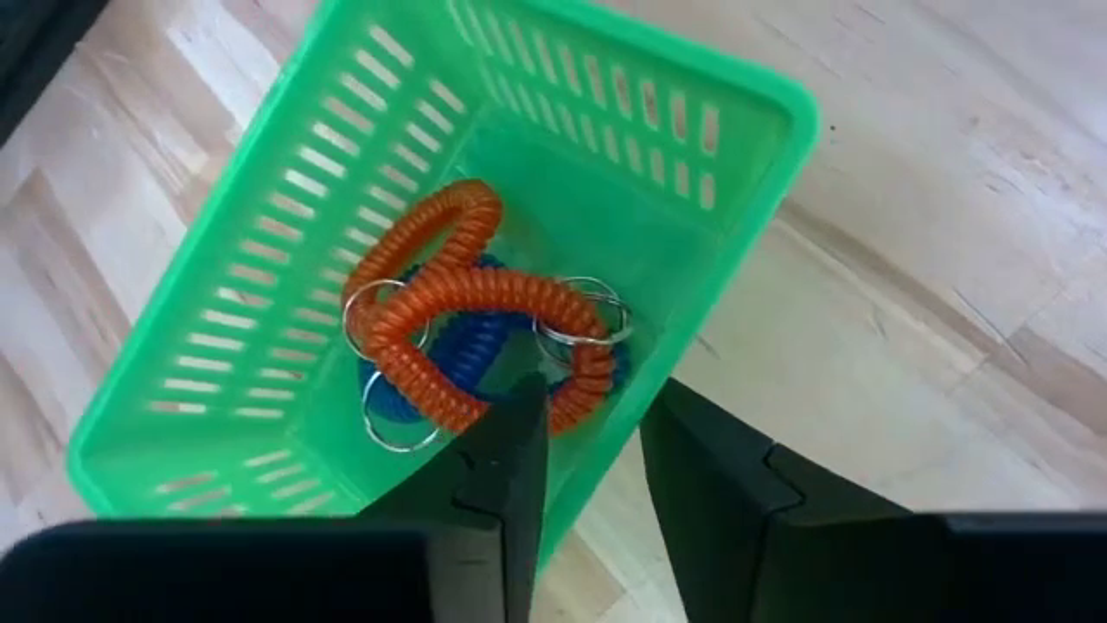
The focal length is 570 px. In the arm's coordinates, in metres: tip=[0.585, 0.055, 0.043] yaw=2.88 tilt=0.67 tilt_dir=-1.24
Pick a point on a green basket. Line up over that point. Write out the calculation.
Green basket: pixel (635, 137)
Spot straight below the gripper: (604, 404)
Gap right in the picture ≈ 0.002 m
Gap up in the picture ≈ 0.065 m
Picture right, in the arm's axes = (cos(yaw), sin(yaw)) = (cos(2.88), sin(2.88)) = (-0.966, 0.259)
Picture up, in the arm's axes = (-sin(yaw), cos(yaw)) = (-0.259, -0.966)
Move = gap right × picture right + gap up × picture up = 0.002 × (-0.966, 0.259) + 0.065 × (-0.259, -0.966) = (-0.019, -0.062) m
Goal = tip + move = (0.585, 0.055) + (-0.019, -0.062) = (0.566, -0.007) m
Length of the move = √((-0.019)² + (-0.062)²) = 0.065 m
Lined up to begin with (within 0.02 m)? 0.065 ≥ 0.02, so no
